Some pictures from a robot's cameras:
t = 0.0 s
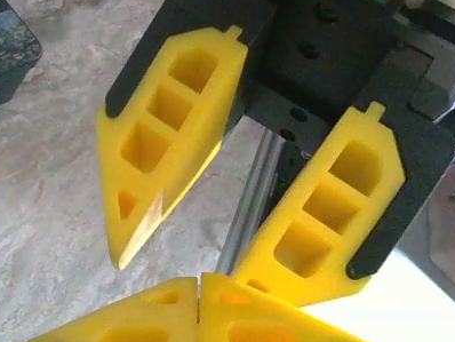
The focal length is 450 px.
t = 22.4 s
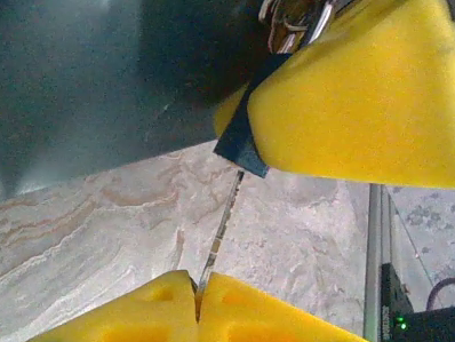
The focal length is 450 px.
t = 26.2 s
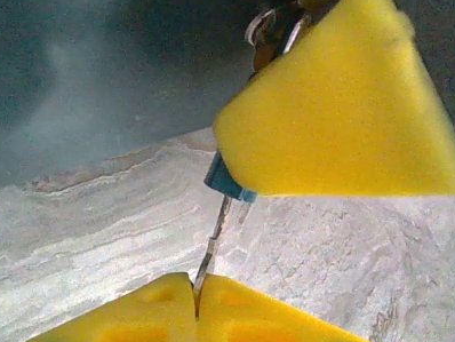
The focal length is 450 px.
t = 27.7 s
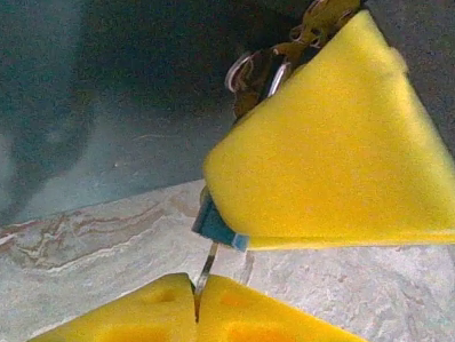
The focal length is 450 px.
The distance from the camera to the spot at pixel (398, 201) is 6.7 cm.
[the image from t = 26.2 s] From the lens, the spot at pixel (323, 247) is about 25.1 cm away.
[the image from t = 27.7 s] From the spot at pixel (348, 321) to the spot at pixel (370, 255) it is 7.5 cm.
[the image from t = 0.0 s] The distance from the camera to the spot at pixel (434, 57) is 11.6 cm.
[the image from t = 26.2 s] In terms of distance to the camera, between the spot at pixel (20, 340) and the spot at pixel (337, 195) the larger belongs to the spot at pixel (20, 340).
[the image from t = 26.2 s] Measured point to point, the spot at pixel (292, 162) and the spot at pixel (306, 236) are 17.1 cm apart.
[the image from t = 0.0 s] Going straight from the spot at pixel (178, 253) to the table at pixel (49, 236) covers 13.7 cm.
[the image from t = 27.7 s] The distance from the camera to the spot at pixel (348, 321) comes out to 26.0 cm.
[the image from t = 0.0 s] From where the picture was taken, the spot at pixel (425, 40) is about 11.8 cm away.
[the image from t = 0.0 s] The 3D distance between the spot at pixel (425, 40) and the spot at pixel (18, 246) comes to 34.4 cm.
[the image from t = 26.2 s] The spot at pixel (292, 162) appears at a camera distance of 7.6 cm.
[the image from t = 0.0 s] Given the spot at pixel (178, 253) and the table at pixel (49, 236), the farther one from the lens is the spot at pixel (178, 253).
